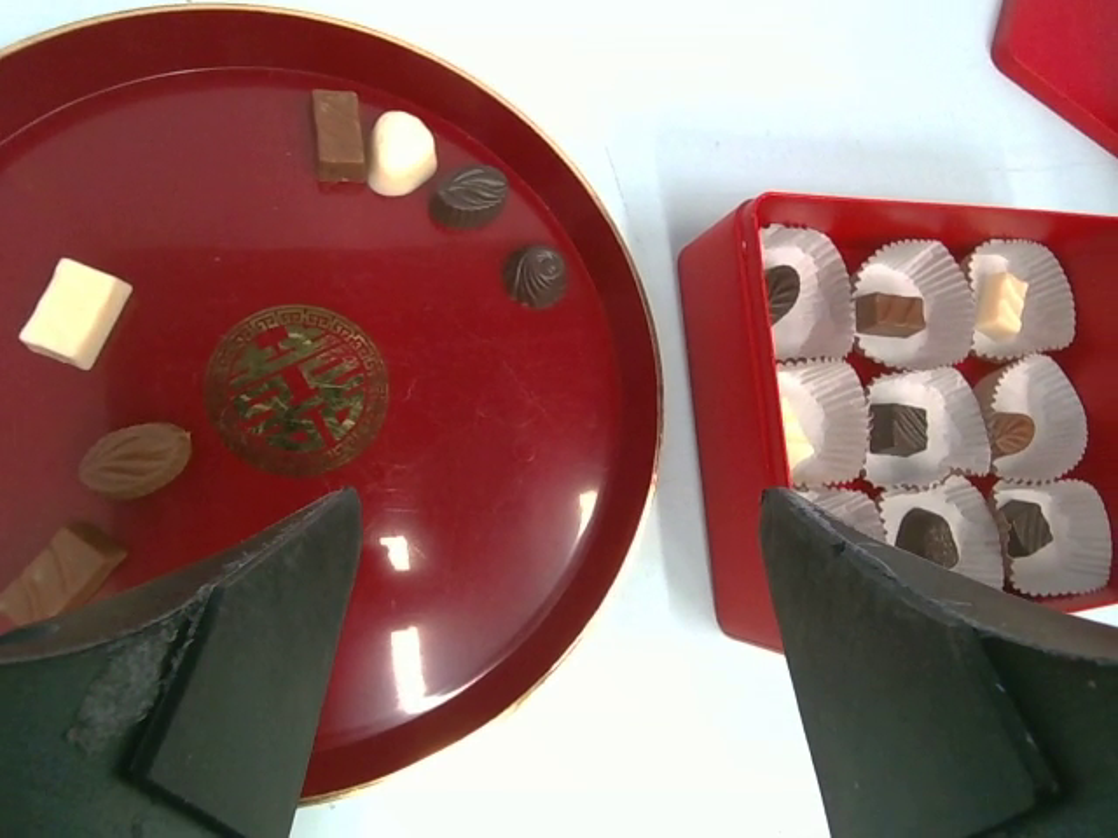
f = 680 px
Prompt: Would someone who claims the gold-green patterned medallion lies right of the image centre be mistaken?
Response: Yes

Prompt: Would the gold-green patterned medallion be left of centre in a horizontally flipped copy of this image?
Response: No

